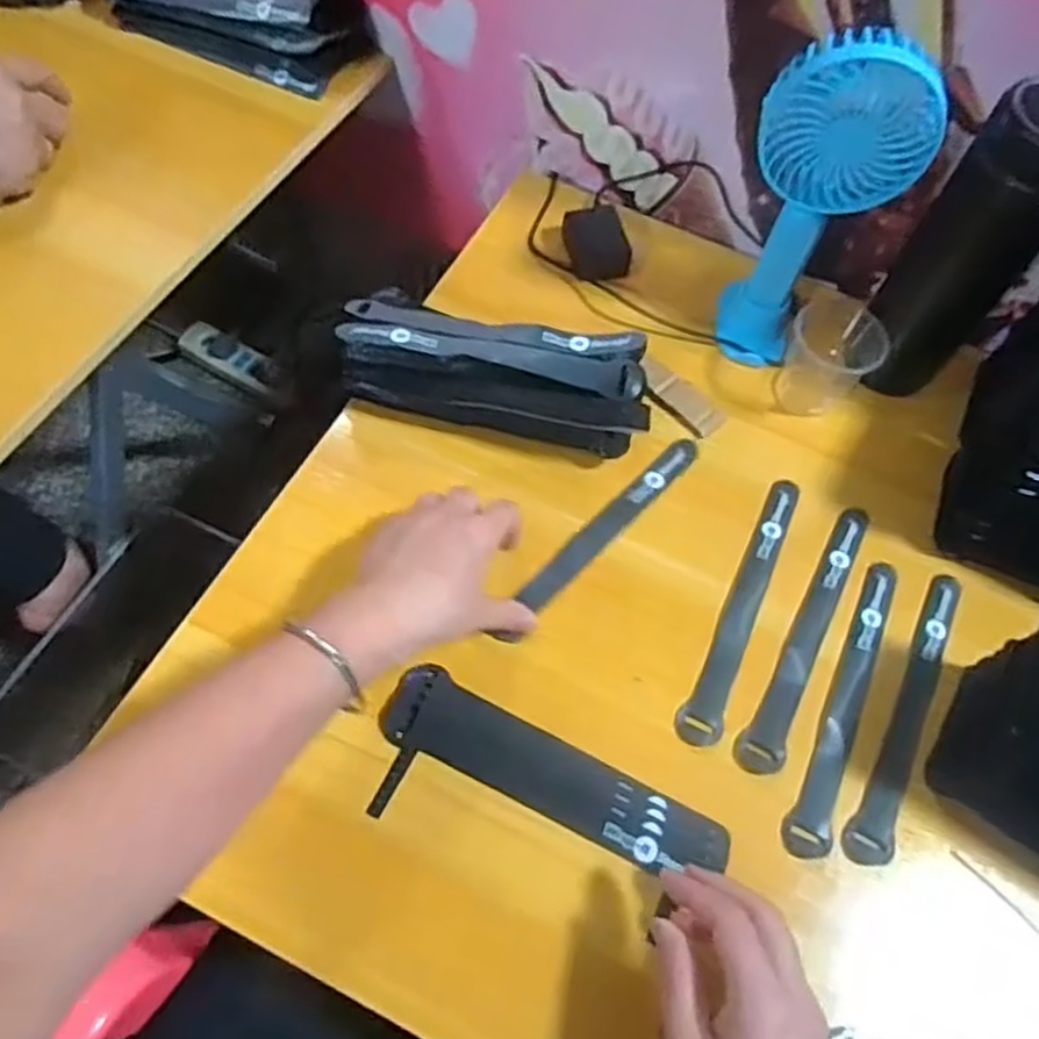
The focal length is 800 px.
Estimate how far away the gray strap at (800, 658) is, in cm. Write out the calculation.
Edges: (845, 510), (751, 774)
Physical size ≈ 17.4 cm
Apparent size = √((845 − 751)² + (774 − 510)²) = 280 px
Depth = focal length × physical size / apparent size = 800 × 17.4 / 280 = 49.7 cm
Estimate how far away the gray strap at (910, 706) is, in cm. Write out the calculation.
Edges: (938, 576), (862, 865)
Physical size ≈ 17.9 cm
Apparent size = √((938 − 862)² + (865 − 576)²) = 299 px
Depth = focal length × physical size / apparent size = 800 × 17.9 / 299 = 47.9 cm
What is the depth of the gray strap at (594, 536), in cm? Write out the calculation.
Edges: (524, 606), (693, 441)
Physical size ≈ 15.8 cm
Apparent size = √((693 − 524)² + (606 − 441)²) = 236 px
Depth = focal length × physical size / apparent size = 800 × 15.8 / 236 = 53.6 cm
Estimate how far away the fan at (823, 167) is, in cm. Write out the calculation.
Edges: (928, 55), (714, 336)
Physical size ≈ 23.2 cm
Apparent size = √((928 − 714)² + (336 − 55)²) = 353 px
Depth = focal length × physical size / apparent size = 800 × 23.2 / 353 = 52.6 cm
